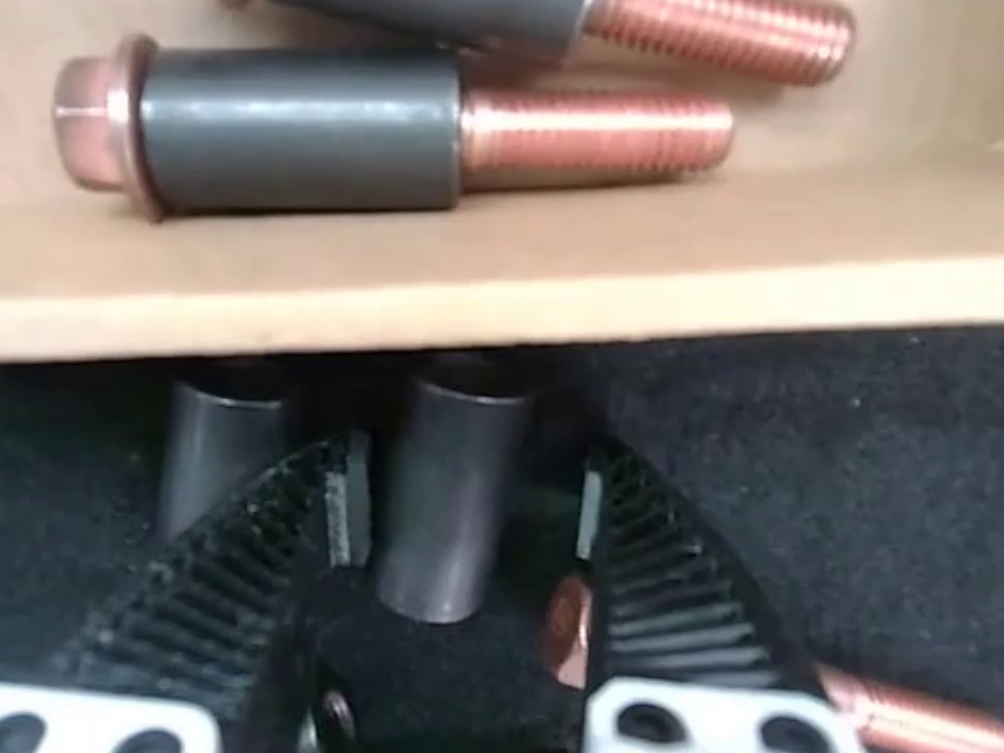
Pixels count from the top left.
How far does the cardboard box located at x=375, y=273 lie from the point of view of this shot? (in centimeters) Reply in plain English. Seen from the camera, the cardboard box located at x=375, y=273 lies at a depth of 8.2 centimetres.
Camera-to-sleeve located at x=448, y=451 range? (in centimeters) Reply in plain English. The range from the camera to the sleeve located at x=448, y=451 is 11.6 centimetres.
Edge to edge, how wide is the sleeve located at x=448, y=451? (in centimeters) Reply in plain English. For the sleeve located at x=448, y=451, the width is 1.7 centimetres.
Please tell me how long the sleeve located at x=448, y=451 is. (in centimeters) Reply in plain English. The physical length of the sleeve located at x=448, y=451 comes to roughly 4.0 centimetres.
